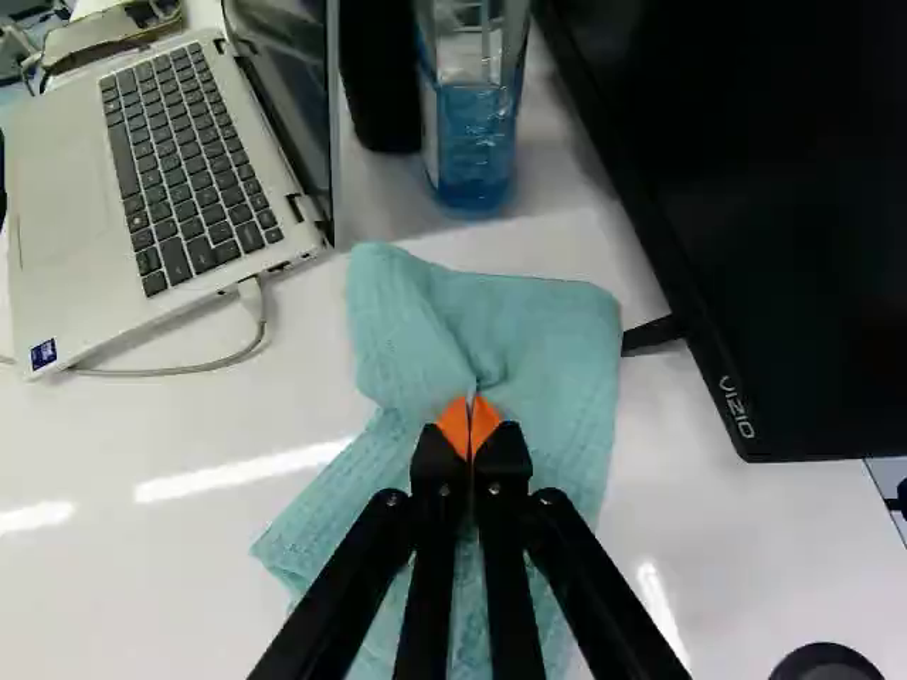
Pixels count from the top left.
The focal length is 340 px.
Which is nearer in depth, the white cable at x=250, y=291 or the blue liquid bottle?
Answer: blue liquid bottle
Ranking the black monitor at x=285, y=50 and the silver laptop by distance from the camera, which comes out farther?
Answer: silver laptop
